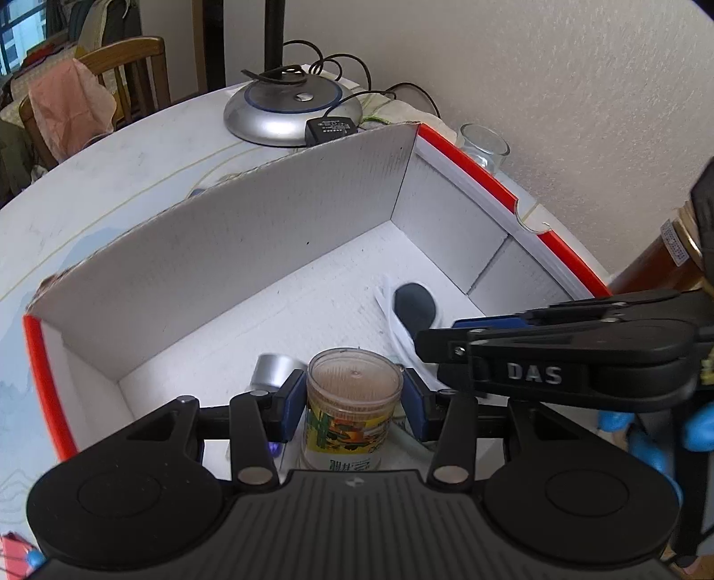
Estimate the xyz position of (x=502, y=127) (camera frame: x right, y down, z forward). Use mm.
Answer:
(219, -252, 414)

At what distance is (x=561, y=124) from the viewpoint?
34.3cm

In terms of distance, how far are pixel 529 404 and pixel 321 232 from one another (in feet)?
0.648

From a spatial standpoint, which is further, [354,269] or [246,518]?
[354,269]

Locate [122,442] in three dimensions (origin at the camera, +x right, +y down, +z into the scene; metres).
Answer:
(-0.055, 0.035, 0.060)

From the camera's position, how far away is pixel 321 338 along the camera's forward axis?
24.1 cm

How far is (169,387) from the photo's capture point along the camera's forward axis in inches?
8.01

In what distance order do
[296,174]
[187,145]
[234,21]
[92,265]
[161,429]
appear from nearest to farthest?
1. [161,429]
2. [92,265]
3. [296,174]
4. [187,145]
5. [234,21]

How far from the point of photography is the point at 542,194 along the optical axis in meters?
0.429

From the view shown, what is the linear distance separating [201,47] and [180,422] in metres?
2.158

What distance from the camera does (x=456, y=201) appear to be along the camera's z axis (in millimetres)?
232

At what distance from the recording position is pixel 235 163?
0.329 m

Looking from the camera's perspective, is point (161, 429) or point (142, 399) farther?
point (142, 399)

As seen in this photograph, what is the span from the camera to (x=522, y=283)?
8.67 inches

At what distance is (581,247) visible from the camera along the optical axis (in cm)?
35.1

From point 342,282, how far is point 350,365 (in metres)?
0.128

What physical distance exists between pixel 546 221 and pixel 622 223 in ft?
0.463

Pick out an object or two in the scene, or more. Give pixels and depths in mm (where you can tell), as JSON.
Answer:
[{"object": "sunglasses", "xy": [412, 307], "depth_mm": 263}, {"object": "white box", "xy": [277, 232], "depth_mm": 216}, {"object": "clear-lidded jar", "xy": [352, 406]}]
